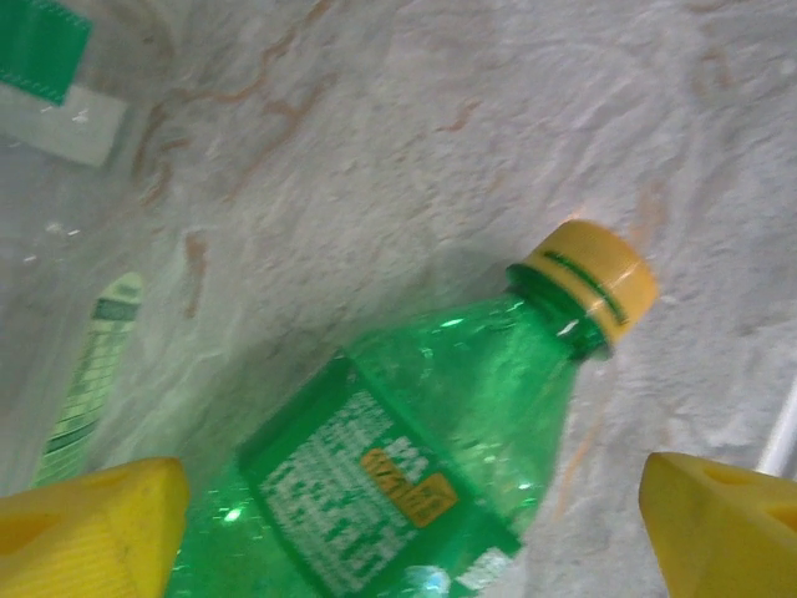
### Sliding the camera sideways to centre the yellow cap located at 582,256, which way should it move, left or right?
Right

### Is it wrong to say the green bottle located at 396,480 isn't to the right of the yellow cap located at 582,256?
No

